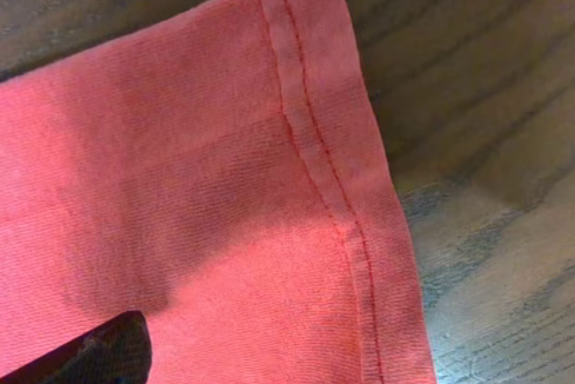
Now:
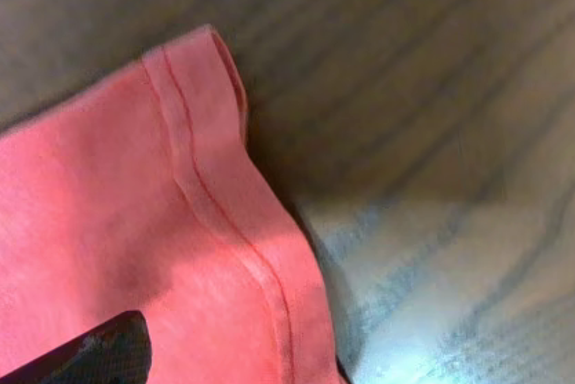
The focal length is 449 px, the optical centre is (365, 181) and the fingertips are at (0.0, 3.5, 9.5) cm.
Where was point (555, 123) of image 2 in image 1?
out of view
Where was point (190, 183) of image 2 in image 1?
[298, 115]
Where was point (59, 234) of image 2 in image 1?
[145, 158]
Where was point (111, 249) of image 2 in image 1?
[200, 179]
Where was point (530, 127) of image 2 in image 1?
out of view
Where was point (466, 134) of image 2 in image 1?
[566, 101]
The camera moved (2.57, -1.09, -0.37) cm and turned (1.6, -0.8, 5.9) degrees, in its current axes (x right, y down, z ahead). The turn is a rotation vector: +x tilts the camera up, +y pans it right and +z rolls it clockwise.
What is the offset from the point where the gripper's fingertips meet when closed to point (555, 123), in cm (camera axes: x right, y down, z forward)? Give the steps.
Match in image 1: out of view, so can't triangulate
Depth ≈ 12.4 cm
Right of the camera = (x − centre x) × depth ÷ focal length = (555 − 365) × 12.4 ÷ 449 = 5.2 cm
Down from the camera = (y − centre y) × depth ÷ focal length = (123 − 181) × 12.4 ÷ 449 = -1.6 cm
From the fingertips = (right, down, depth) − fingertips = (5.2, -1.6, 12.4) − (0.0, 3.5, 9.5) = (5.2, -5.1, 2.9) cm
If I closed now, would that point be between the fingertips? no
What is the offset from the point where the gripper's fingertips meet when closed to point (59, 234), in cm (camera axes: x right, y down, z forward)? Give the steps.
Match in image 1: (145, 158)
Lens distortion: small
With the camera's turn undone = (145, 158) rotated by (-1.6, 0.8, -5.9) degrees = (152, 193)
Shift in x = 152 − 59 = 93 px
Pixels from centre = 152 − 365 = -213 px
Depth = (focal length × move right − pixels from centre × move ahead) ÷ shift = (449 × 2.57 − (-213) × (-0.37)) ÷ 93 = (1153.93 − 78.81) ÷ 93 = 1075.12 ÷ 93 = 11.6 cm
Right of the camera = (x − centre x) × depth ÷ focal length = (59 − 365) × 11.6 ÷ 449 = -7.9 cm
Down from the camera = (y − centre y) × depth ÷ focal length = (234 − 181) × 11.6 ÷ 449 = 1.4 cm
From the fingertips = (right, down, depth) − fingertips = (-7.9, 1.4, 11.6) − (0.0, 3.5, 9.5) = (-7.9, -2.1, 2.1) cm
If I closed now, would that point be between the fingertips? no
